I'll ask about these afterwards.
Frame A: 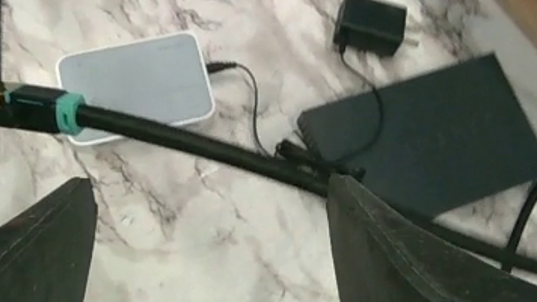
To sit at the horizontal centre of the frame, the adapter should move left.
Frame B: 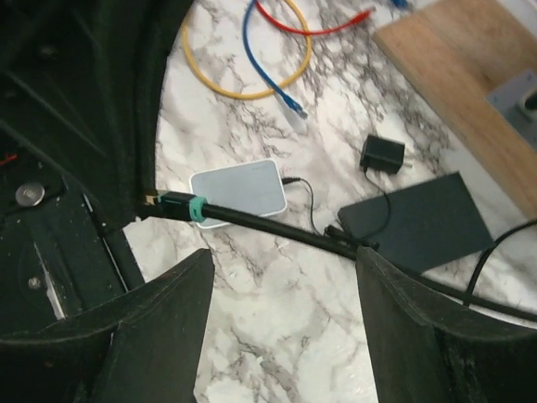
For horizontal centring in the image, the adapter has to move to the left.
